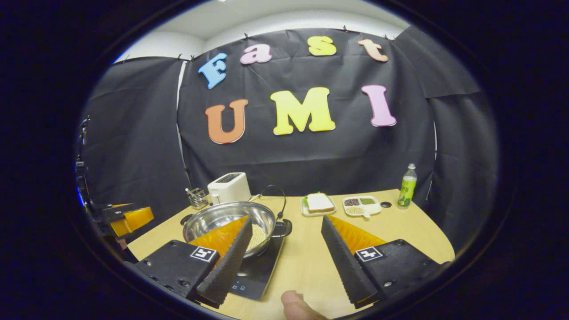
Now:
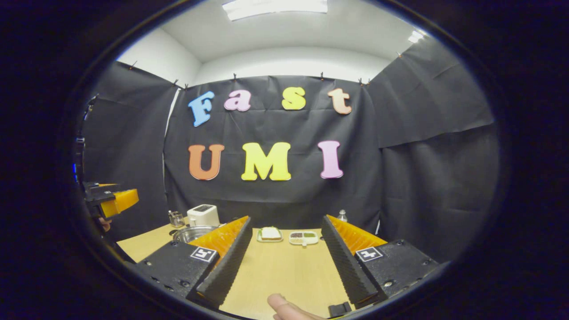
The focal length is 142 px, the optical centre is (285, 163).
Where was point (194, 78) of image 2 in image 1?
[199, 51]
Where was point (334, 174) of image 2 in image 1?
[386, 121]
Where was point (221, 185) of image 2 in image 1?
[250, 145]
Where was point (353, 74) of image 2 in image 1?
[376, 31]
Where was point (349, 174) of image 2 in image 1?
[401, 124]
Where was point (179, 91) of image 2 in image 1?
[186, 64]
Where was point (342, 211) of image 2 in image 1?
[411, 165]
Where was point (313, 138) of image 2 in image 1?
[354, 83]
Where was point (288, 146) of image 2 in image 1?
[326, 90]
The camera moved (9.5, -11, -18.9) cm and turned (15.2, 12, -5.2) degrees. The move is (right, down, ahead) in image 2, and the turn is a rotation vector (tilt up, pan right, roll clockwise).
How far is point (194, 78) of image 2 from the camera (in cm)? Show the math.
In image 1: (199, 51)
Lens distortion: too large to triangulate
Depth by eye: about 130.4 cm
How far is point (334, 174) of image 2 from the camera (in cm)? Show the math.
In image 1: (386, 121)
Lens distortion: too large to triangulate
Depth by eye: about 100.2 cm
